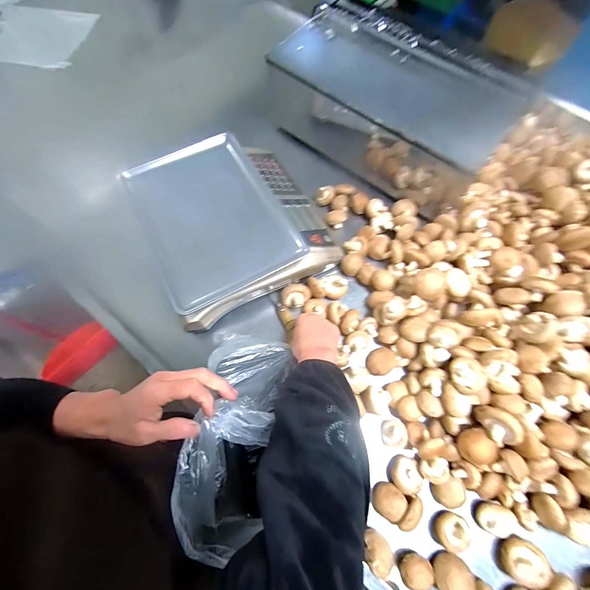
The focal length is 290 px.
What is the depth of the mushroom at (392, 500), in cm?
45.4
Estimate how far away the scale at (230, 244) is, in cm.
59.1
